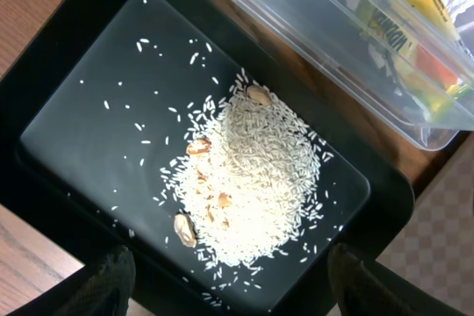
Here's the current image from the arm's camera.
Input: What is the separation between the fingertips and the container at pixel column 415, row 66, in mm? Roughly is fine. Return JSON.
Output: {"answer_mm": 167}
Input: How far sideways must you move the gripper to be aligned with the black tray at pixel column 29, row 174, in mm? Roughly is fine. Return JSON. Positive means right.
Output: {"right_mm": -154}
